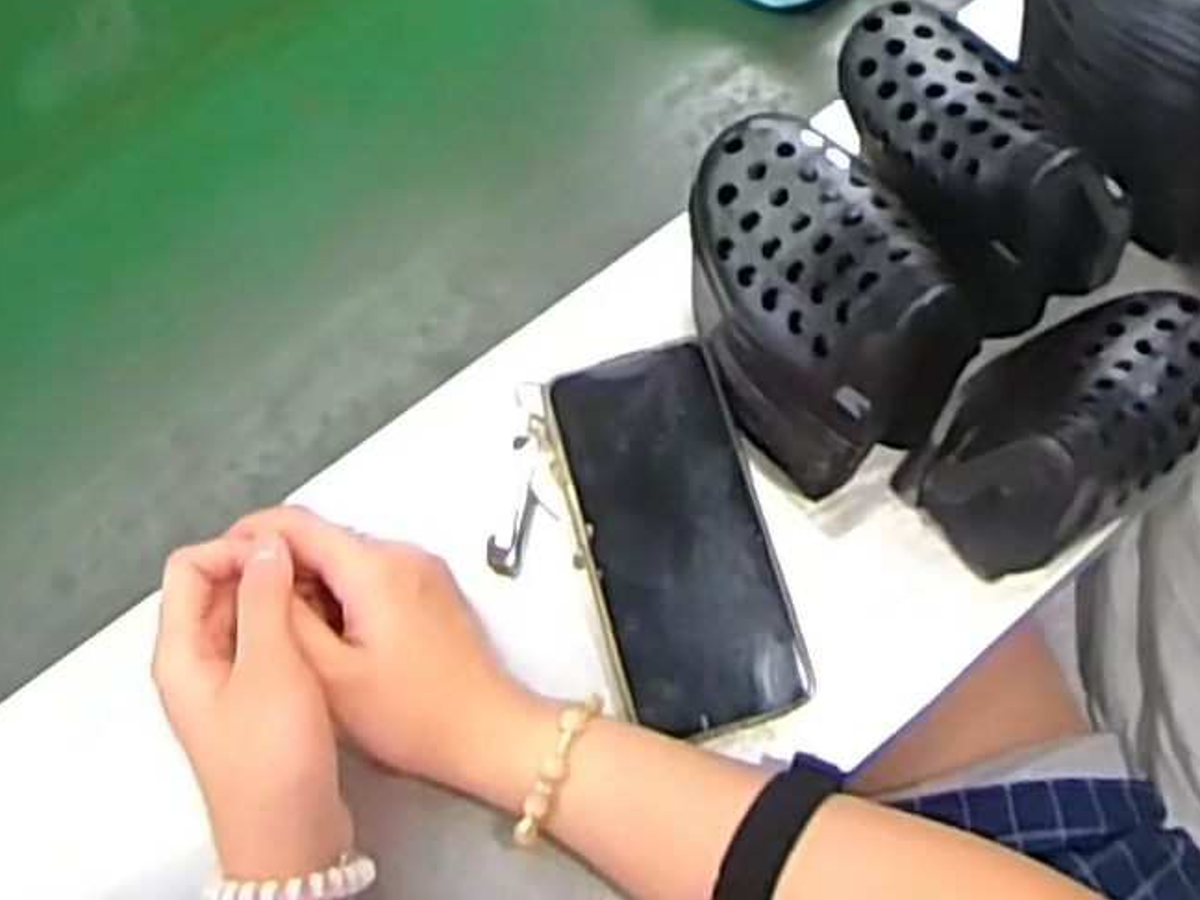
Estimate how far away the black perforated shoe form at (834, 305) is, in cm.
51.3
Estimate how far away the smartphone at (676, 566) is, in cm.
52.9
